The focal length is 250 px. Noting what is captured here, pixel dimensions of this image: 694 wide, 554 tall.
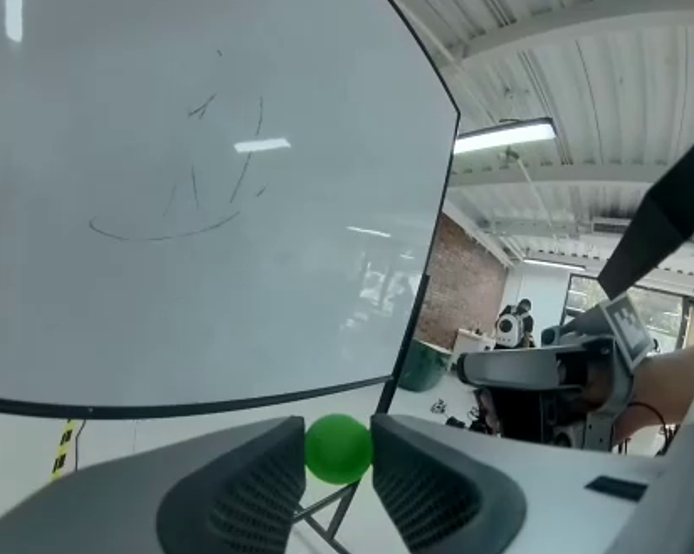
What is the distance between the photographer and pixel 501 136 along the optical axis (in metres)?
1.861

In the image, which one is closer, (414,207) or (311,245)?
(311,245)

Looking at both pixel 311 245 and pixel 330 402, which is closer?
pixel 311 245

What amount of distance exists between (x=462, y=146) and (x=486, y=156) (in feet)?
3.980

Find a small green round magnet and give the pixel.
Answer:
(338, 450)

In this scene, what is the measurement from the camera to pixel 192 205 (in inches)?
10.64

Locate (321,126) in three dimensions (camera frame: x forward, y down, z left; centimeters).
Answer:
(38.4, -24.9, 4.0)

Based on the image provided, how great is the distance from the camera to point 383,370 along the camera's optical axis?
688mm

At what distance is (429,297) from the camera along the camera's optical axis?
4.136 metres

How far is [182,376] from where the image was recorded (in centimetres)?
29.1

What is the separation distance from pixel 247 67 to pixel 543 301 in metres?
7.409

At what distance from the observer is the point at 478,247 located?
524.4 centimetres

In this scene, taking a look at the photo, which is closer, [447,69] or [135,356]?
[135,356]

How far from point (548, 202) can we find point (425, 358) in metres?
3.141

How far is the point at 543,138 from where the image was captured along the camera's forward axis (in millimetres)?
1644

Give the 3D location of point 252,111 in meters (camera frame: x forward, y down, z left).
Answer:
(0.297, -0.226, 0.125)

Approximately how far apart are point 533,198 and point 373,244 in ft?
14.530

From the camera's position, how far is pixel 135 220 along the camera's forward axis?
22.6 centimetres
